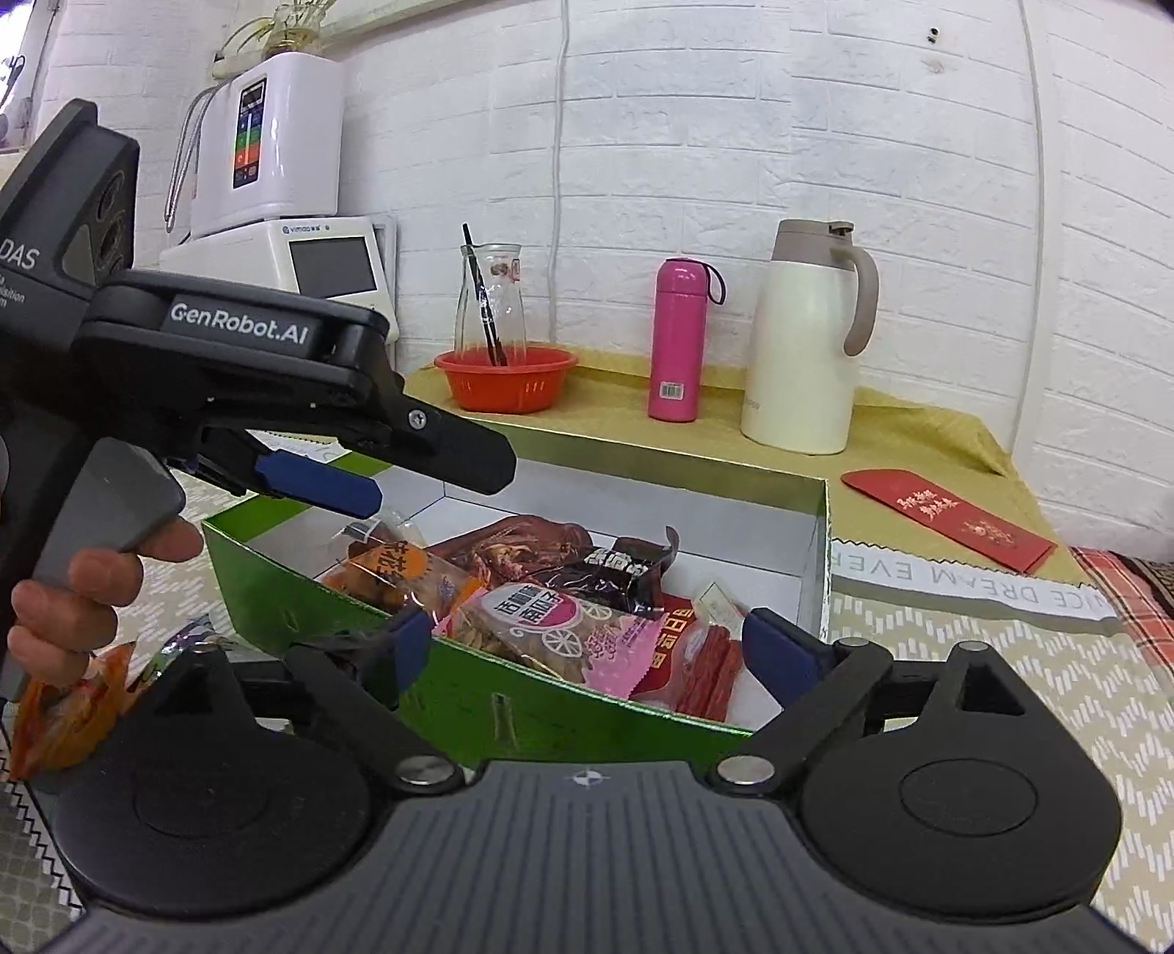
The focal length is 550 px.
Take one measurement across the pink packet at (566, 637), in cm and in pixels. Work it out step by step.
Real size ~ 8.0 cm
Opposite edges: (458, 607), (651, 661)
Size in the image = sqrt((651 - 458)**2 + (661 - 607)**2) = 200 px
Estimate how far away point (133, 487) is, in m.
0.102
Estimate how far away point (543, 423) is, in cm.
61.8
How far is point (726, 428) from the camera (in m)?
0.654
